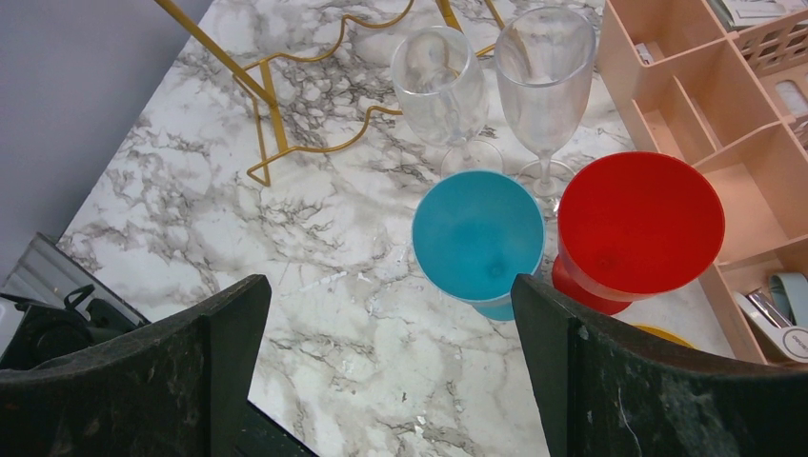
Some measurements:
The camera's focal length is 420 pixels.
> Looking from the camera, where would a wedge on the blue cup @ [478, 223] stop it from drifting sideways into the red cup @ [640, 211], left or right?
right
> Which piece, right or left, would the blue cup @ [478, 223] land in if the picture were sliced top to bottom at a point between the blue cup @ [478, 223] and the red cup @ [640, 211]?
left
